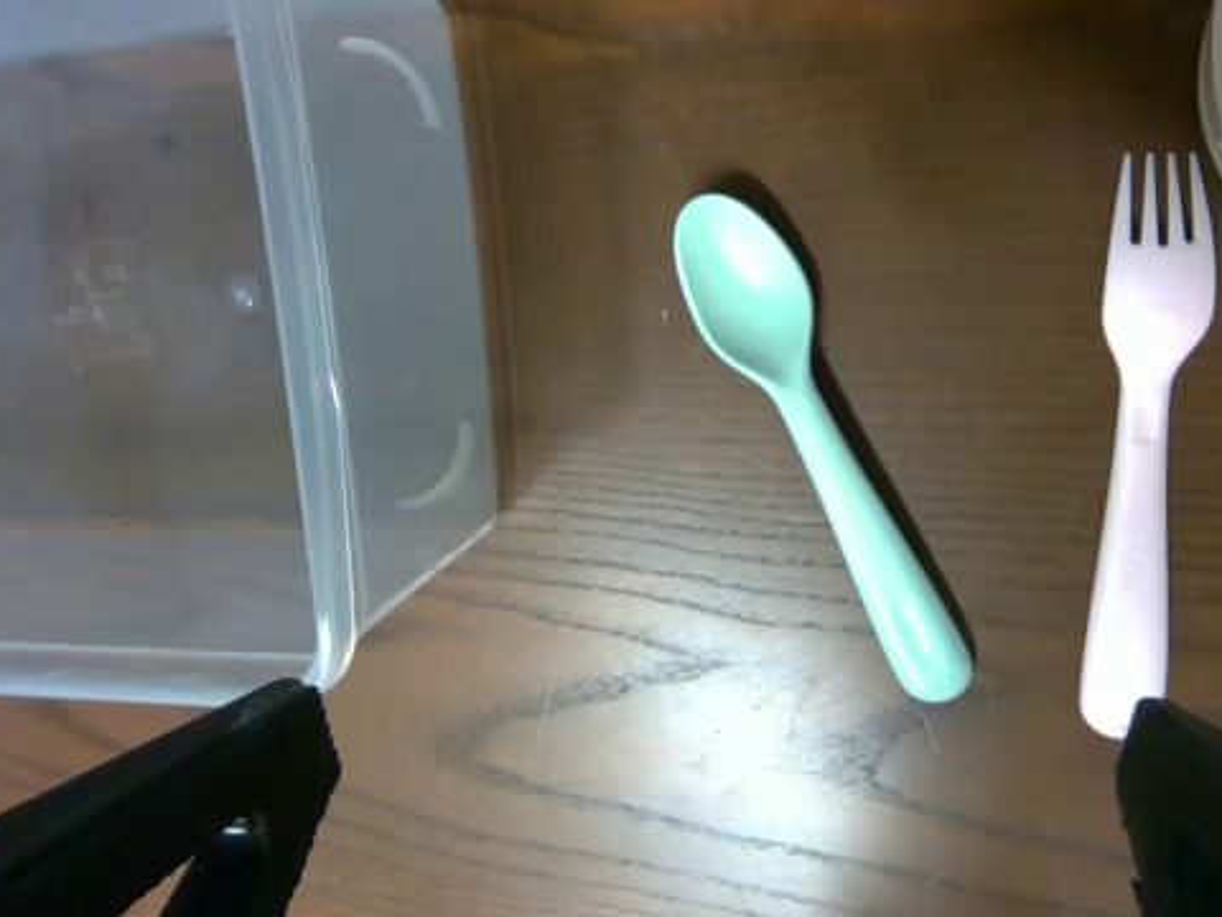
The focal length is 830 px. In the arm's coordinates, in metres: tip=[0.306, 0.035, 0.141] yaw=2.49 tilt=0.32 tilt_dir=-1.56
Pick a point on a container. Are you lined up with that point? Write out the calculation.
Container: at (202, 444)
Going straight down, the gripper lands at: (816, 488)
Gap right in the image ≈ -0.216 m
Gap up in the image ≈ 0.004 m
Image right, in the arm's axes = (cos(yaw), sin(yaw)) = (cos(2.49), sin(2.49)) = (-0.795, 0.606)
Image up, in the arm's axes = (-sin(yaw), cos(yaw)) = (-0.606, -0.795)
Move = gap right · image right + gap up · image up = -0.216 · (-0.795, 0.606) + 0.004 · (-0.606, -0.795) = (0.169, -0.134) m
New position = tip + move = (0.306, 0.035) + (0.169, -0.134) = (0.475, -0.099) m
Length of the move = √(0.169² + (-0.134)²) = 0.216 m
Lined up (within 0.02 m)? 0.216 ≥ 0.02, so no
